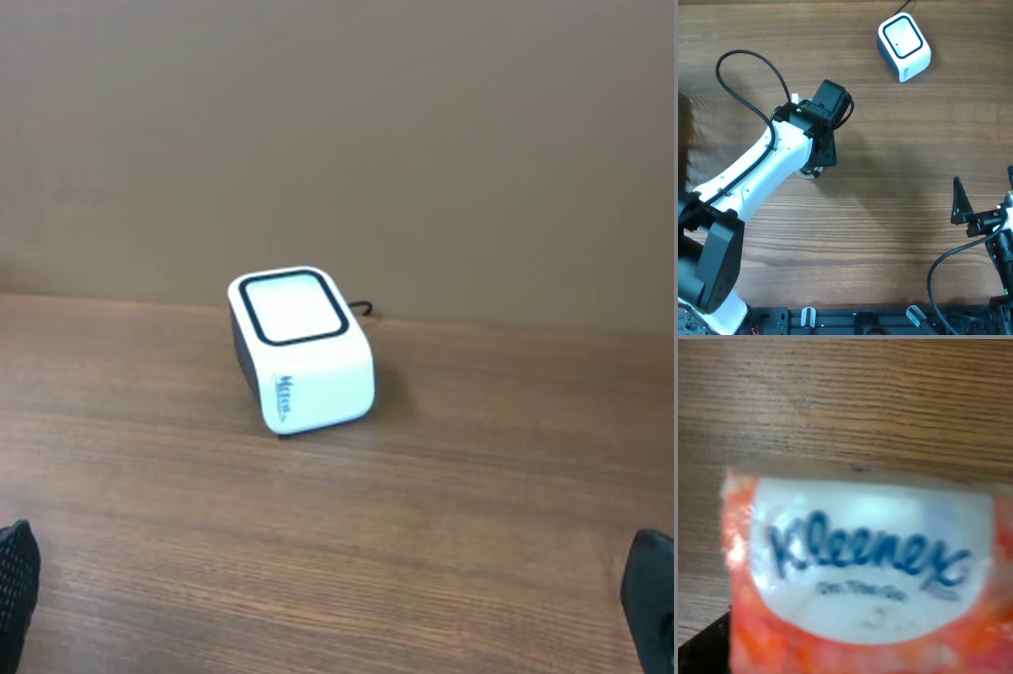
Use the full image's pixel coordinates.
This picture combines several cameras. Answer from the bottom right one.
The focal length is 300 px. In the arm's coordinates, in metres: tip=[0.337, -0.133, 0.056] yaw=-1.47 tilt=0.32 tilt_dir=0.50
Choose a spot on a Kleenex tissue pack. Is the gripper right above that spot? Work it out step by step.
Kleenex tissue pack: at (881, 570)
Spot straight below the gripper: (886, 551)
Error right in the picture ≈ 0.007 m
Error up in the picture ≈ 0.026 m, ignoring height (the point only appears below the landing spot because of the viewpoint)
Picture right, in the arm's axes = (cos(yaw), sin(yaw)) = (cos(-1.47), sin(-1.47)) = (0.101, -0.995)
Picture up, in the arm's axes = (-sin(yaw), cos(yaw)) = (0.995, 0.101)
Move = error right × picture right + error up × picture up = 0.007 × (0.101, -0.995) + 0.026 × (0.995, 0.101) = (0.027, -0.004) m
Goal = tip + move = (0.337, -0.133) + (0.027, -0.004) = (0.364, -0.137) m
Distance to move = √(0.027² + (-0.004)²) = 0.027 m
Lined up (within 0.02 m)? 0.027 ≥ 0.02, so no
